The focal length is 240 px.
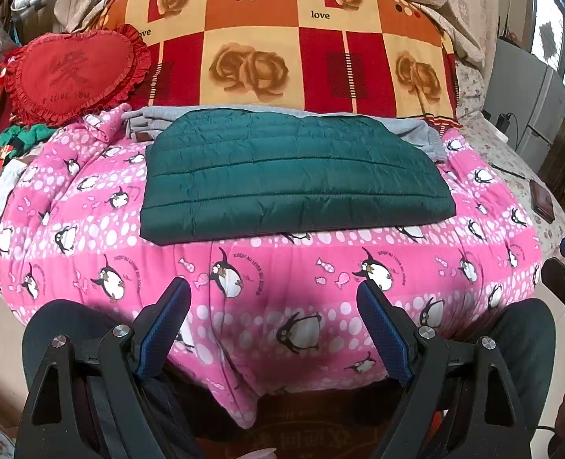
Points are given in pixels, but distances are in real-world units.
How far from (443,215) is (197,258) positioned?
370mm

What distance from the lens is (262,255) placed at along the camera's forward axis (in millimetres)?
284

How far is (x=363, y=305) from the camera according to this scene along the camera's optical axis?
0.107m

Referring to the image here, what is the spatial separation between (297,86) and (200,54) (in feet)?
0.931

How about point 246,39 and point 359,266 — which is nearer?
point 359,266

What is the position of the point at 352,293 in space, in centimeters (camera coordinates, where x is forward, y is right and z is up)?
(27.4, 8.4, -7.6)

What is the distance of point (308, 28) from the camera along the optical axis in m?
0.500

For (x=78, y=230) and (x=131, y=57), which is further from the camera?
(x=131, y=57)

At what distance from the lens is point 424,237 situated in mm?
332

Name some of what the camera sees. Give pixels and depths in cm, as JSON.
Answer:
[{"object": "grey garment", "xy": [414, 129], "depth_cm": 56.9}, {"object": "dark green quilted jacket", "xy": [292, 172], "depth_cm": 26.9}, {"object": "pink penguin quilt", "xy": [269, 279], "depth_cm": 27.1}]

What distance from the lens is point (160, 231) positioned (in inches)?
9.89

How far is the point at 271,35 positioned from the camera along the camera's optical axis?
1.634ft

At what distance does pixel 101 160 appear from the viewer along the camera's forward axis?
419 millimetres

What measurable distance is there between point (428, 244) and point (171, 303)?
360 millimetres

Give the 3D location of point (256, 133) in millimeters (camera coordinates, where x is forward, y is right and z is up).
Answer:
(306, -35, 129)

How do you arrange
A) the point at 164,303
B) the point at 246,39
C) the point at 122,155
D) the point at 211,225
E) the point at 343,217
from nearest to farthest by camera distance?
the point at 164,303
the point at 211,225
the point at 343,217
the point at 122,155
the point at 246,39

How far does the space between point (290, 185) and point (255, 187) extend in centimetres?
3.9

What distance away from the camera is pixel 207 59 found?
0.504 metres
